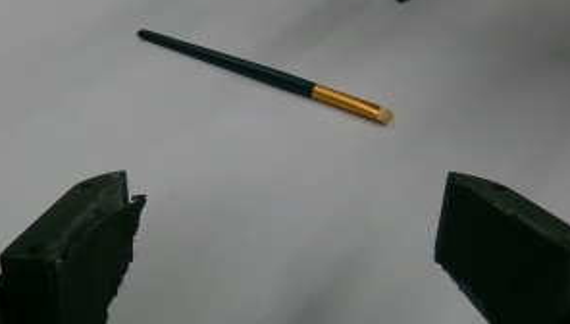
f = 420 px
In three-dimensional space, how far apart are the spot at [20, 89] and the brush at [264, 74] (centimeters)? 13.0 centimeters
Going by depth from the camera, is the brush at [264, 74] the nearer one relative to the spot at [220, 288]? no
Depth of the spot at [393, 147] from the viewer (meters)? 0.214 meters
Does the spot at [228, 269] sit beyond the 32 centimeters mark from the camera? no
